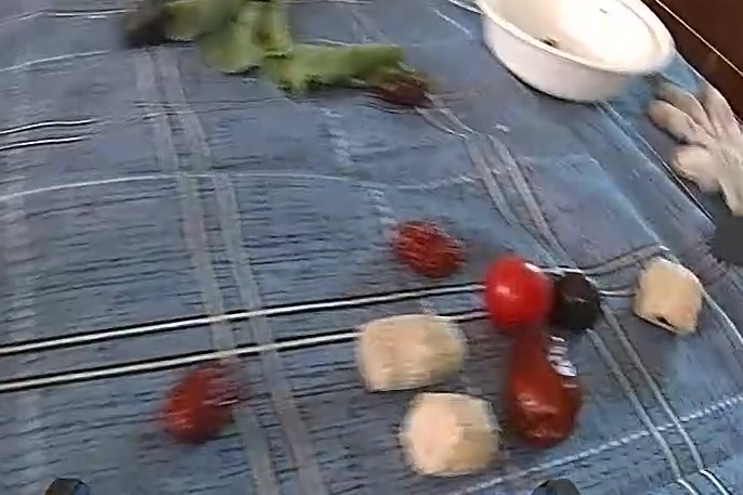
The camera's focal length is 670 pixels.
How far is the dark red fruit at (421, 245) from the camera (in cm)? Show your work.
True span ≈ 3.0 cm
Endpoints: (397, 229), (457, 270)
Span in the image = √((457 - 397)² + (270 - 229)²) = 73 px
Distance = focal length · true span / span in the image = 670 · 3.0 / 73 = 27.5 cm
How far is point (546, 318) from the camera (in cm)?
25.6
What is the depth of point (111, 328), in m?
0.234
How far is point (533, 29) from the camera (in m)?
0.455
